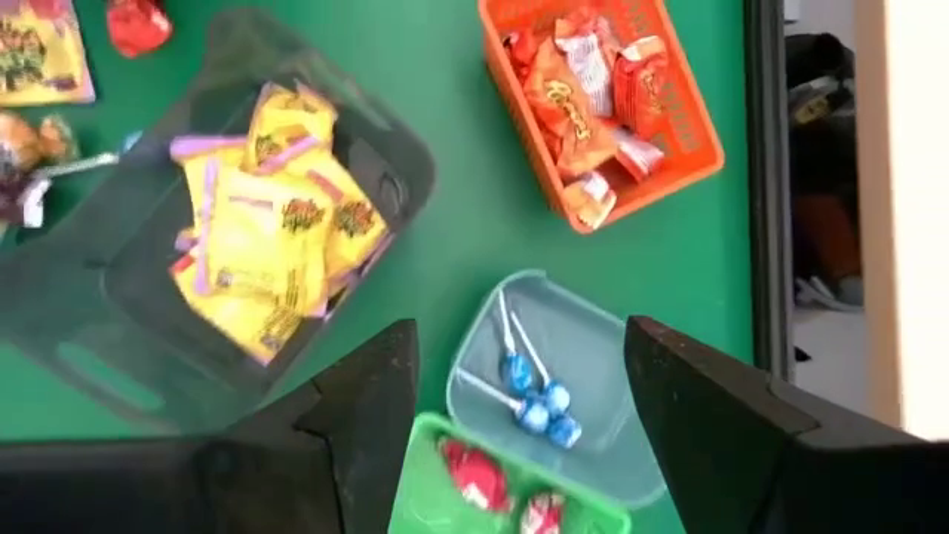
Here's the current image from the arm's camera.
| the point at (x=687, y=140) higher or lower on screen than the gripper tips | Higher. |
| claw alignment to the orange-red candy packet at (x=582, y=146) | 57 millimetres right, 19 millimetres up. |
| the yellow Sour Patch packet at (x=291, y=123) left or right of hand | Left. |
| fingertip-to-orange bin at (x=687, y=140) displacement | 132 millimetres right, 20 millimetres up, 235 millimetres forward. |
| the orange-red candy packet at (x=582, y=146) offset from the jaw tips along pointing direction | 212 millimetres. |
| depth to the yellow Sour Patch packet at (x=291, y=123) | 277 millimetres. |
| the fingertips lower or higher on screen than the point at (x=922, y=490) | Higher. |
